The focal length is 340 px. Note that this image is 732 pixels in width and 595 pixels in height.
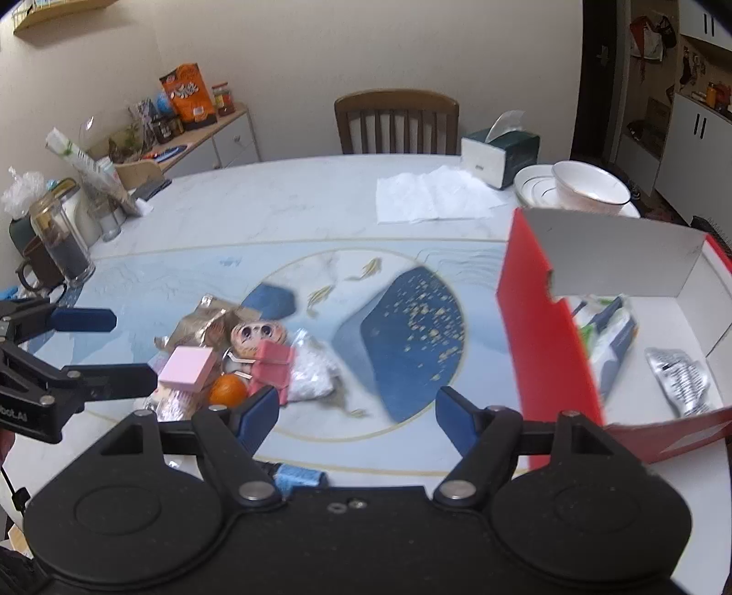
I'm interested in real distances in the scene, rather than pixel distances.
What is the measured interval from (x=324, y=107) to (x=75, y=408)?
51.15 inches

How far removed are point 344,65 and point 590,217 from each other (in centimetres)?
111.3

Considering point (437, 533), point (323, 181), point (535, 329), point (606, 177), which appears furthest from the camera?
point (323, 181)

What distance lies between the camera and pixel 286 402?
0.286 metres

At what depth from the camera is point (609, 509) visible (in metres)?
0.042

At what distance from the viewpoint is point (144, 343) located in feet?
1.163

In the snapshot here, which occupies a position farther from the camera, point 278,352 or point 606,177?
point 606,177

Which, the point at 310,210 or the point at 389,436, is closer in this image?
the point at 389,436

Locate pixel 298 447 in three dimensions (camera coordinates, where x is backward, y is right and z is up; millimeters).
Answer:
(-257, -49, -108)

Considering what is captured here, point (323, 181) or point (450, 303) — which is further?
point (323, 181)

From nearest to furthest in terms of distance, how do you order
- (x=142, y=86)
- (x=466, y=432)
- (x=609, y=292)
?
1. (x=466, y=432)
2. (x=609, y=292)
3. (x=142, y=86)

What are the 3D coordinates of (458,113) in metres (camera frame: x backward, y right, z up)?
(-0.966, 0.335, 0.667)

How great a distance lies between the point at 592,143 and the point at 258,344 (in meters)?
3.280

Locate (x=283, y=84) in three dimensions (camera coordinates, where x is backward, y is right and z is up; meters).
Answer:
(-1.057, -0.283, 0.862)

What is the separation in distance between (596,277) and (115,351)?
1.893ft

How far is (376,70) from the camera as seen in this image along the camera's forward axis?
992mm

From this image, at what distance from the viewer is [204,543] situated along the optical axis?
4.0 centimetres

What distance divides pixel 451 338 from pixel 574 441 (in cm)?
24.5

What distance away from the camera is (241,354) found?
29.7cm

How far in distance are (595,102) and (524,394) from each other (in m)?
3.118

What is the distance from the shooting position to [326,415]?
0.903ft

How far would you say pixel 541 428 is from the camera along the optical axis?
0.081m

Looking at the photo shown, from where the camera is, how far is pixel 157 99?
96.2 cm
